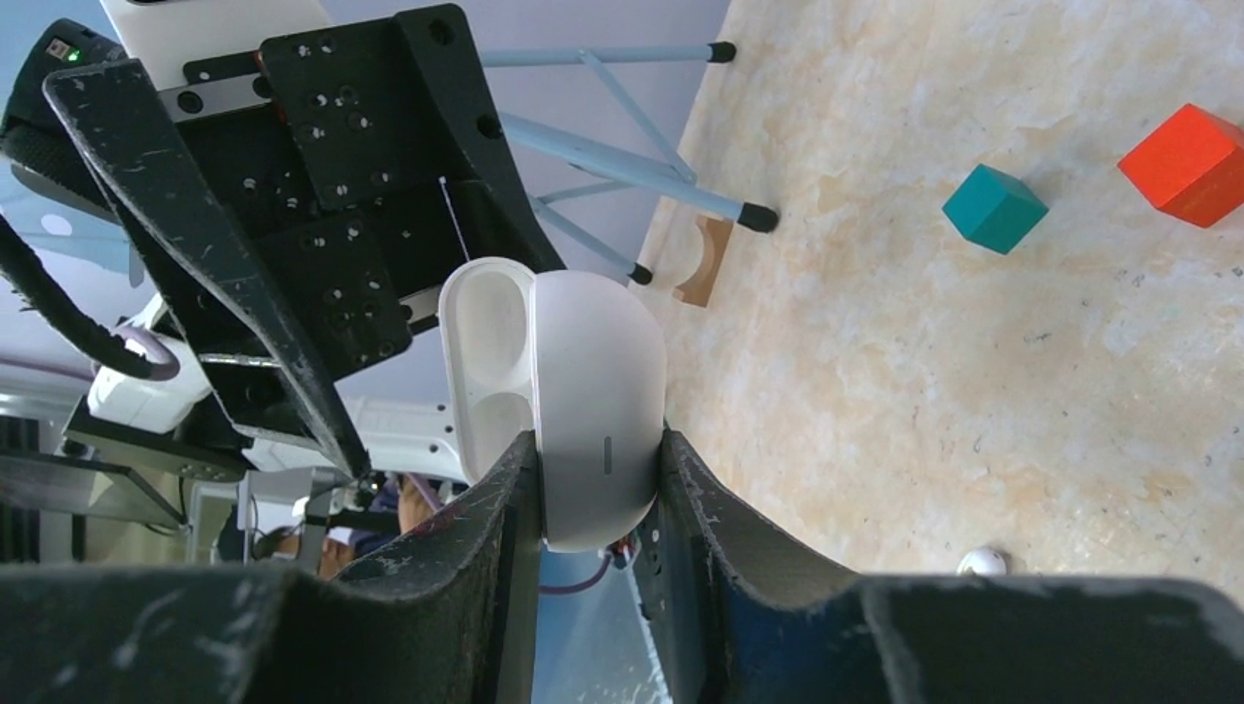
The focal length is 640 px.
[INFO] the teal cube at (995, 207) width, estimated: 3.4 centimeters
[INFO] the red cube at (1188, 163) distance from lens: 19.5 centimeters
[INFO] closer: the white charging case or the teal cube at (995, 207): The white charging case
